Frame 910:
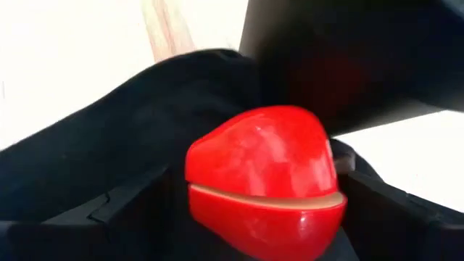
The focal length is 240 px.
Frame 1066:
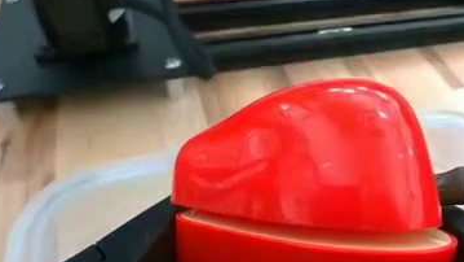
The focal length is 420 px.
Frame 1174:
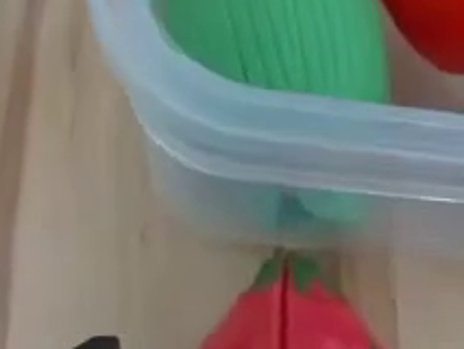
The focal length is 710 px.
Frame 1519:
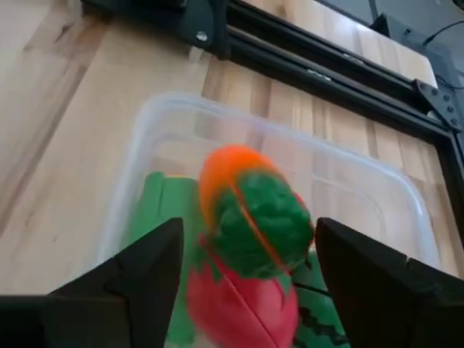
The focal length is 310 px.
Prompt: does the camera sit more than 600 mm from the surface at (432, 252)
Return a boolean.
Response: False

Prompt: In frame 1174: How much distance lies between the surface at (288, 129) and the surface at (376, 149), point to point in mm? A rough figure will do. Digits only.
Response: 13

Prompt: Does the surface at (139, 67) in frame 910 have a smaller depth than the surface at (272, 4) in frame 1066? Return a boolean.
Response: True

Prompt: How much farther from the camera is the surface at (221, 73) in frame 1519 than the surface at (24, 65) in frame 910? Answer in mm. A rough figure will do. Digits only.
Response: 183

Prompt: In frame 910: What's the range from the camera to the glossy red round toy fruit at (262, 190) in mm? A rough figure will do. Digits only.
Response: 77

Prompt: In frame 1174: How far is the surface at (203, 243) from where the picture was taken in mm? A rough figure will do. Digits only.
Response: 172

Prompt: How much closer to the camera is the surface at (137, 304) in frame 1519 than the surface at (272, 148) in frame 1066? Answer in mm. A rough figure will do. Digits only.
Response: 22

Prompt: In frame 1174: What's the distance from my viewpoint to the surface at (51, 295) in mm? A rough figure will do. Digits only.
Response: 162

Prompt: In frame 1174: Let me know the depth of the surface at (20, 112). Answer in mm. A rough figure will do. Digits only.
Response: 180

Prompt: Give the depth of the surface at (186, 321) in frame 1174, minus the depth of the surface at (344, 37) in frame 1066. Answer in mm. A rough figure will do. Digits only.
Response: -158

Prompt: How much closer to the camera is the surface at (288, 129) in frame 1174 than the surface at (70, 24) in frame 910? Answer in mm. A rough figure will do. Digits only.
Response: 34

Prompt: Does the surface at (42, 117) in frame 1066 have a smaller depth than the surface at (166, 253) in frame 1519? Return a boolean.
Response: False

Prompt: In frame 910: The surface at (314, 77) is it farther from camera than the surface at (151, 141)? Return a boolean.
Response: False

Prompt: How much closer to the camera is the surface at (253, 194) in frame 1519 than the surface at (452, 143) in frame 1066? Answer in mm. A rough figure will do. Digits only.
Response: 148

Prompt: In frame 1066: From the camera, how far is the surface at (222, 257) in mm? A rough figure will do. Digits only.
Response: 83

